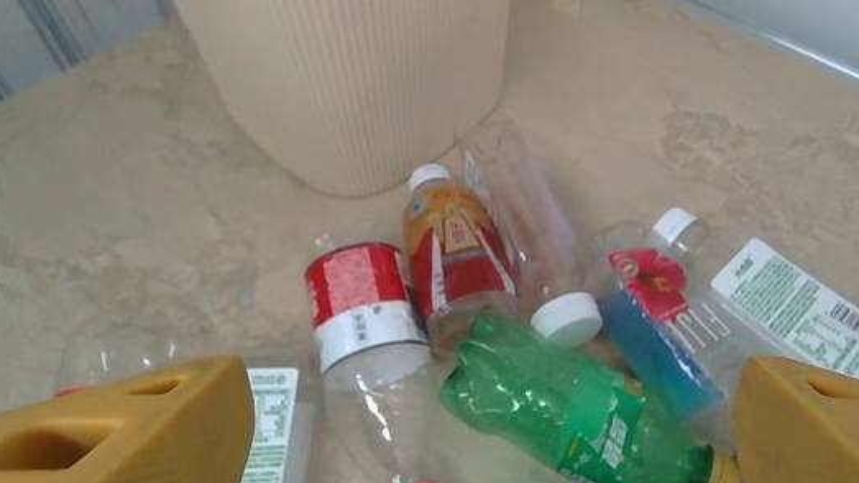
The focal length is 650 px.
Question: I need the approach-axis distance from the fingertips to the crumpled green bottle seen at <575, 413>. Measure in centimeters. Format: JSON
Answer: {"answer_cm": 16.6}

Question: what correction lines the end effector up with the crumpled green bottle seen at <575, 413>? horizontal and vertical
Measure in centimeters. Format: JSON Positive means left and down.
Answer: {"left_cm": -4.1, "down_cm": 19.3}

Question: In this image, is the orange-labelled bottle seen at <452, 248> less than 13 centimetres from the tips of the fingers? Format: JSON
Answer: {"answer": false}

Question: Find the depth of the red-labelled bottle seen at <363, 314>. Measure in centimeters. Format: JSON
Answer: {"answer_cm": 35.7}

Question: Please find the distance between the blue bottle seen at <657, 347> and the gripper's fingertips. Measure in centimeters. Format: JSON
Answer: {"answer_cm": 29.4}

